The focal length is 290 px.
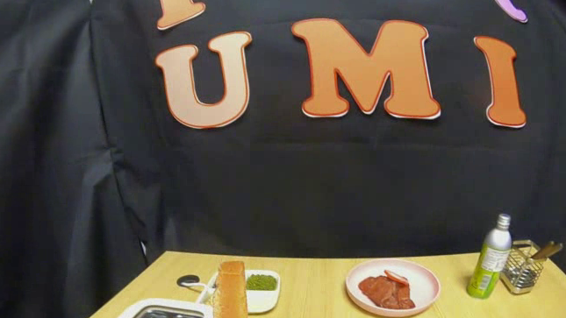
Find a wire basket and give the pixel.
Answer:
(523, 270)

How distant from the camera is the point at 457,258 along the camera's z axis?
0.664m

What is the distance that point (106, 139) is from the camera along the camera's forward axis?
34.62 inches

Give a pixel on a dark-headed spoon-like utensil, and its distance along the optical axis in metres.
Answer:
(189, 282), 0.576 metres

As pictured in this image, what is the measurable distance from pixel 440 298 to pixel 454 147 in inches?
17.39

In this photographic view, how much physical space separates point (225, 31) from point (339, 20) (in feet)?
1.099

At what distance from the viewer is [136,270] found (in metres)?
0.882

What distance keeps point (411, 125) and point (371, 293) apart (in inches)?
19.11

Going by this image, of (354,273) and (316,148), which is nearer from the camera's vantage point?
(354,273)

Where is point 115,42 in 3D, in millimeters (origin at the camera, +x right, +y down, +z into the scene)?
(-584, -544, 872)

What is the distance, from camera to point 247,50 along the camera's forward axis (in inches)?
30.88

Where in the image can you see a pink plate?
(393,287)

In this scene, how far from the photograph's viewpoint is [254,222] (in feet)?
2.842

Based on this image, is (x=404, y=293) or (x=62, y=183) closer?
(x=404, y=293)

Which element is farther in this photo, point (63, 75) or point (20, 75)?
point (63, 75)

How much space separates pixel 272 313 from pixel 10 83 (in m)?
1.032

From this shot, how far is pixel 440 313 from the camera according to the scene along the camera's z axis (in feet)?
1.425

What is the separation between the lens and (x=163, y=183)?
3.067 feet

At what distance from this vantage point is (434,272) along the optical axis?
0.601 metres

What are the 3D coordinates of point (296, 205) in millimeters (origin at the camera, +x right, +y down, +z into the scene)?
(40, 152, 825)
